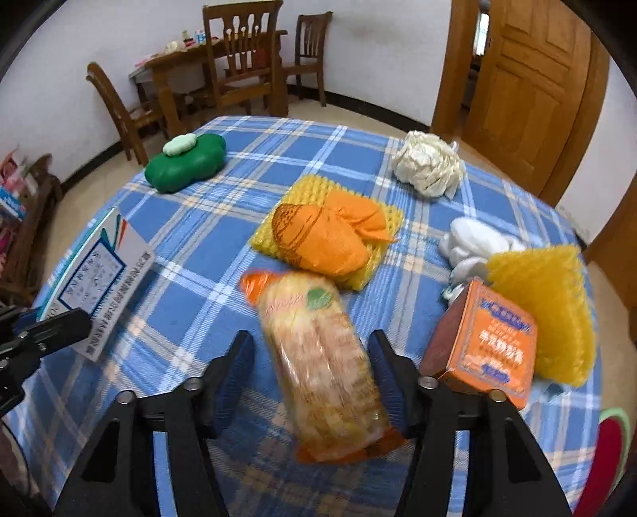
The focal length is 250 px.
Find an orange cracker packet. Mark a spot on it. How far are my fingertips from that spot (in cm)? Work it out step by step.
Where the fingertips would meet: at (315, 339), depth ≈ 12.9 cm
Orange cracker packet: at (319, 358), depth ≈ 9.5 cm
Forward = object depth - fingertip depth = 9.5 - 12.9 = -3.4 cm
Right of the fingertips ≈ 0.1 cm
Down from the fingertips ≈ -0.1 cm
Distance = √(forward² + right² + down²) = √((-3.4)² + 0.1² + (-0.1)²) = 3.4 cm
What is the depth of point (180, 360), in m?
0.116
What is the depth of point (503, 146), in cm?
117.2
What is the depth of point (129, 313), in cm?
13.2
